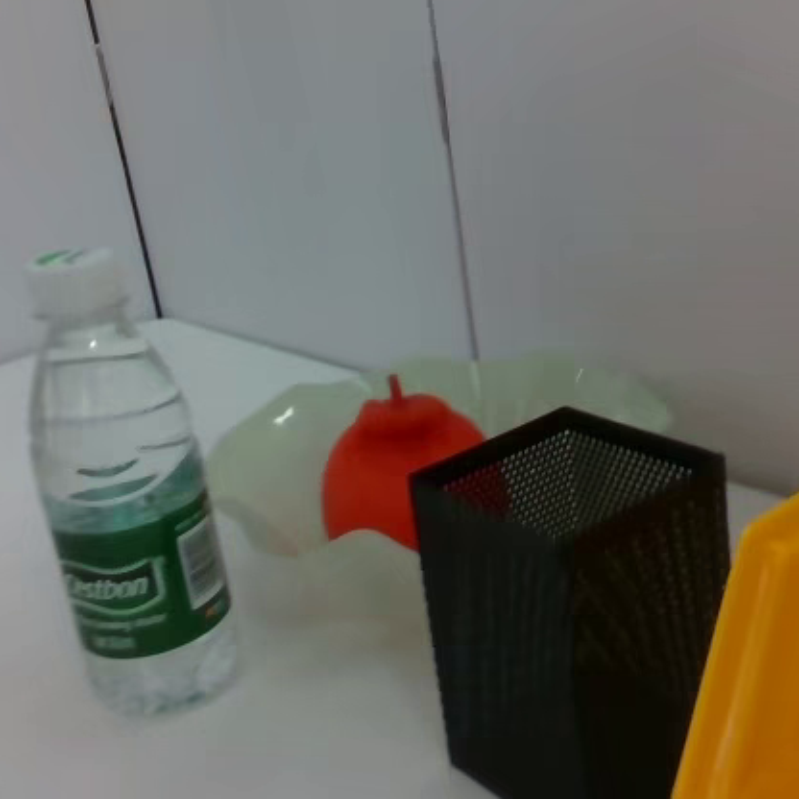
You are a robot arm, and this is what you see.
The bottle @ (x=116, y=452), length end to end?
17.9cm
How far is the bottle @ (x=116, y=452) from me, looking through this camera?
42.2cm
